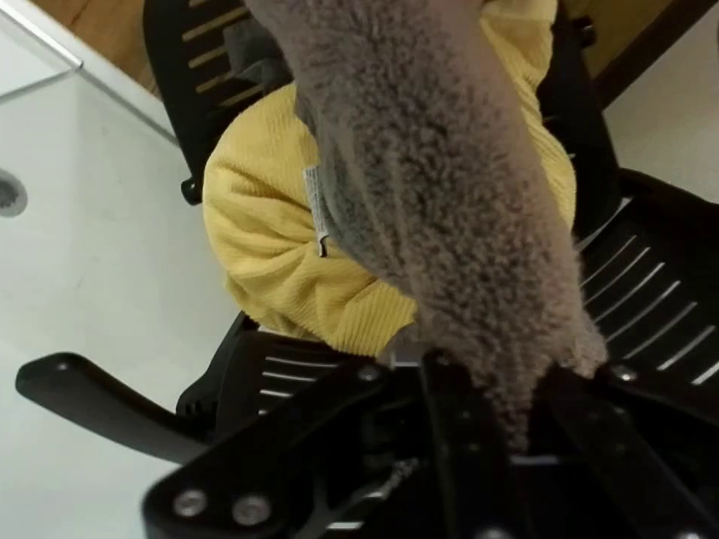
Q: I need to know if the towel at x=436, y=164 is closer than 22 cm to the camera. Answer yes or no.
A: yes
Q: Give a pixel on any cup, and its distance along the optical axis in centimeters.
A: I can't tell, because I don't see any cup.
